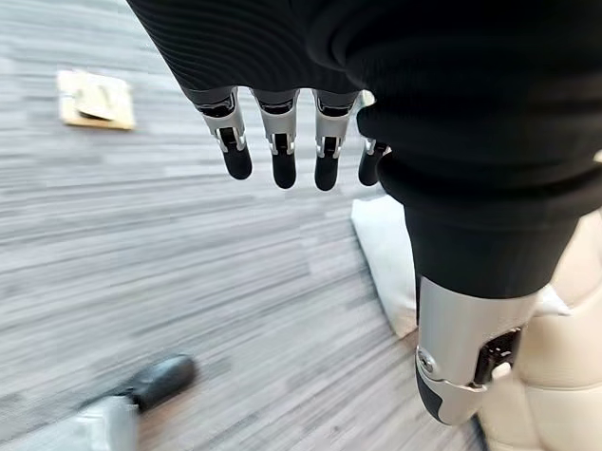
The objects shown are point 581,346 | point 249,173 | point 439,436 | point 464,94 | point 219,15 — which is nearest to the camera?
point 464,94

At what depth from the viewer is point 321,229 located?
2.592 ft

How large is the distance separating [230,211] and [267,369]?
13.87 inches

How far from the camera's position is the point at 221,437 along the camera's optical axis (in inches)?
20.85

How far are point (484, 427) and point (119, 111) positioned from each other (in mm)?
1185

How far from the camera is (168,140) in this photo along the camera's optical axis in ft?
2.11

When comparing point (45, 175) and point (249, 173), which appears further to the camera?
point (45, 175)

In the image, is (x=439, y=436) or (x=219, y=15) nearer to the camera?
(x=219, y=15)

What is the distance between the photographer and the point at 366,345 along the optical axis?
2.482 feet

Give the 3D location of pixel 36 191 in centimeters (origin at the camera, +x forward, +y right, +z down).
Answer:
(50.4, -44.0, -5.6)

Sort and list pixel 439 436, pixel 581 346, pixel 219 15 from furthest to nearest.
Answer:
pixel 439 436 → pixel 581 346 → pixel 219 15

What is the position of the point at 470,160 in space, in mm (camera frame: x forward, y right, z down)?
(44, 25, -10)

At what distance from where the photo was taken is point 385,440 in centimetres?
70.1

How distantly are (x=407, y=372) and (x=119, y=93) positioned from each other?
3.173 feet

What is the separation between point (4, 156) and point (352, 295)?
0.75 metres

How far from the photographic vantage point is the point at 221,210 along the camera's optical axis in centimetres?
66.0

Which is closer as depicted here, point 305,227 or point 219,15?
point 219,15

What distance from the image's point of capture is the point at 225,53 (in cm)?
7.9

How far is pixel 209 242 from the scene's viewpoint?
62.5 cm

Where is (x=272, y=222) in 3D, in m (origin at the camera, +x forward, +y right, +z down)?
(0.716, -0.069, -0.007)

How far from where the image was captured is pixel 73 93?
572mm

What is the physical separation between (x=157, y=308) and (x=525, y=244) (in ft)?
1.96

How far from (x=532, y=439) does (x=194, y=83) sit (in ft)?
3.36
